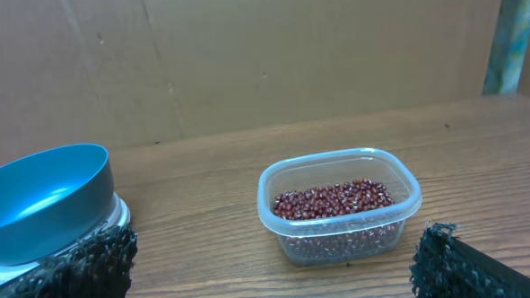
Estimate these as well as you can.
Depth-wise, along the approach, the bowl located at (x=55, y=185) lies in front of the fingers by 261 mm.
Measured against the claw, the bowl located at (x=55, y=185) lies left.
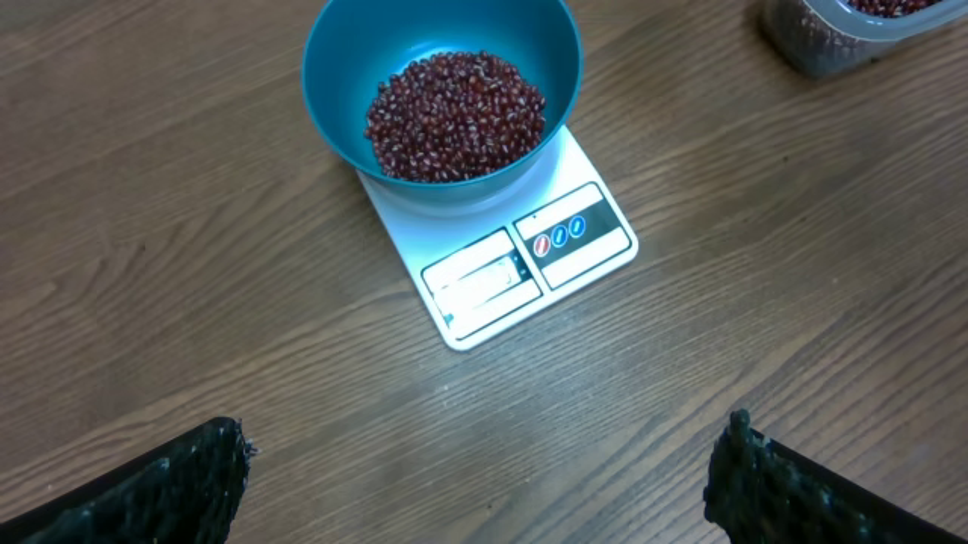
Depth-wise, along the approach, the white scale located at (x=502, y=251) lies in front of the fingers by 245 mm.
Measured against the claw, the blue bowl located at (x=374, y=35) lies left.
